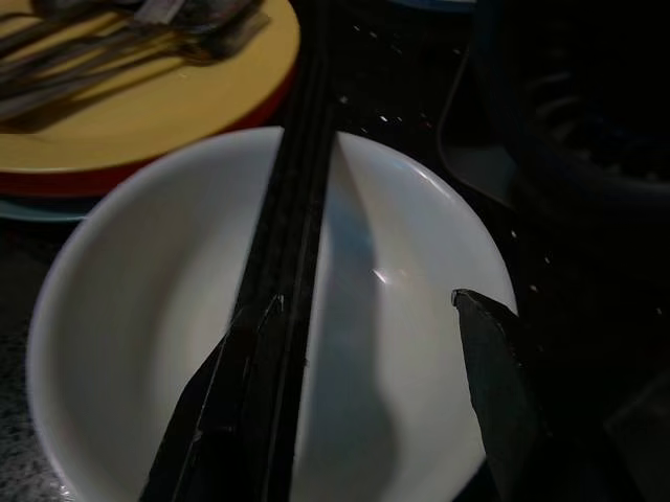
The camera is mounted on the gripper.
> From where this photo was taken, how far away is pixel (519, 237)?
0.219 meters
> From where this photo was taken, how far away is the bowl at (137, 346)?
0.149 meters
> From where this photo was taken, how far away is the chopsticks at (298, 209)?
0.140 meters
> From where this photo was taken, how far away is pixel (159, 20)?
0.234 meters
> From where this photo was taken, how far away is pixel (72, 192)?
0.173 meters
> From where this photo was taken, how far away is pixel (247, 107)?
0.197 meters
